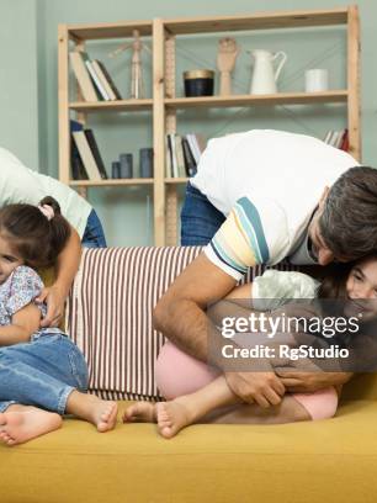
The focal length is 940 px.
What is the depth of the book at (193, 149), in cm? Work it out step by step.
Edge pixels: (185, 134), (197, 165)
Physical size ≈ 16.9 cm
Size in pixels = √((197 - 185)² + (165 - 134)²) = 33 px
Distance from the camera = focal length × physical size / size in pixels = 940 × 16.9 / 33 = 481.4 cm
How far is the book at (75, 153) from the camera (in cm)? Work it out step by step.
Edge pixels: (74, 120), (80, 179)
Physical size ≈ 31.1 cm
Size in pixels = √((80 - 74)² + (179 - 120)²) = 59 px
Distance from the camera = focal length × physical size / size in pixels = 940 × 31.1 / 59 = 495.5 cm
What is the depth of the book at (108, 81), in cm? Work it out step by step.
Edge pixels: (97, 59), (119, 100)
Physical size ≈ 23.8 cm
Size in pixels = √((119 - 97)² + (100 - 59)²) = 47 px
Distance from the camera = focal length × physical size / size in pixels = 940 × 23.8 / 47 = 476.0 cm
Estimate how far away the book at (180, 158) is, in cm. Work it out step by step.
Edge pixels: (177, 134), (182, 178)
Physical size ≈ 22.3 cm
Size in pixels = √((182 - 177)² + (178 - 134)²) = 44 px
Distance from the camera = focal length × physical size / size in pixels = 940 × 22.3 / 44 = 476.4 cm
